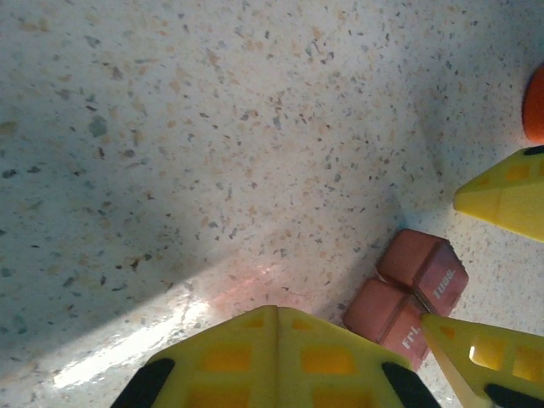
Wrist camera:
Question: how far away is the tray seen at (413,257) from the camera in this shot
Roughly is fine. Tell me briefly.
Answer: 143 mm from the camera.

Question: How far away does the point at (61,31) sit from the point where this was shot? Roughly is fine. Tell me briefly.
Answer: The point at (61,31) sits about 77 mm away.

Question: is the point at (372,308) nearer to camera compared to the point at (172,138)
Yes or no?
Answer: no

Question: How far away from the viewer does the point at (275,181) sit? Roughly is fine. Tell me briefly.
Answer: The depth is 116 mm.

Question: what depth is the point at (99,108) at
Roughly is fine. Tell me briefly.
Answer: Roughly 84 mm from the viewpoint.

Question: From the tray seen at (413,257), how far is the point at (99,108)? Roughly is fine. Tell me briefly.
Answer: approx 129 mm

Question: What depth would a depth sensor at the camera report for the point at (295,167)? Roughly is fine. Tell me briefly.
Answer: Estimated at 120 mm.

